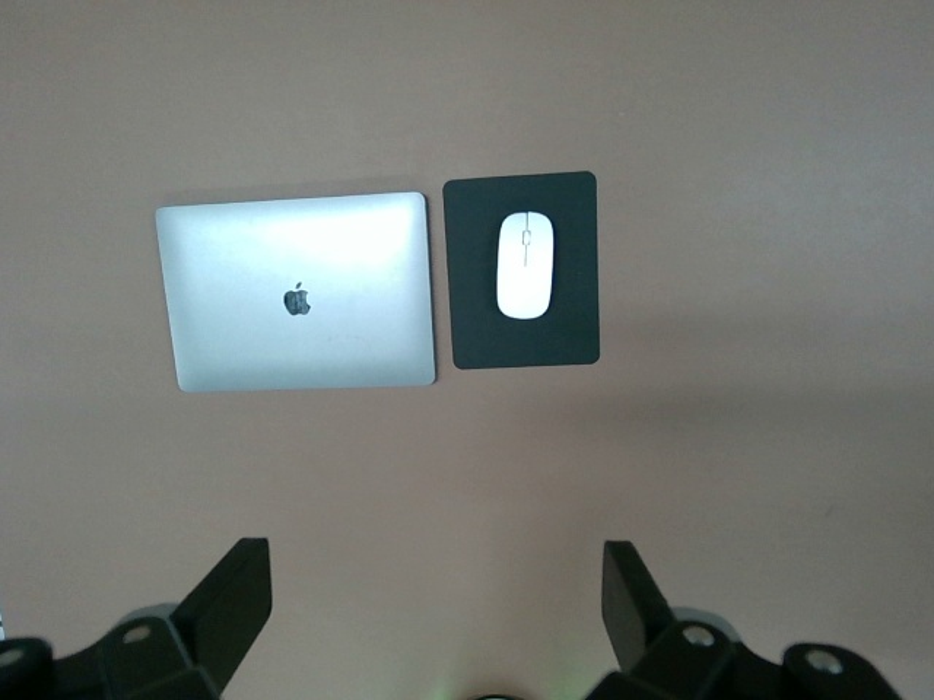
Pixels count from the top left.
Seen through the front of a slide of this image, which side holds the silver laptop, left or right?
left

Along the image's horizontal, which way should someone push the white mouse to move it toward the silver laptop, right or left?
left

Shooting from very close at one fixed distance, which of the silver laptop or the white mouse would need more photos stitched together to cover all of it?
the silver laptop

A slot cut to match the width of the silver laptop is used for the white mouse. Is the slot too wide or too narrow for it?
too wide

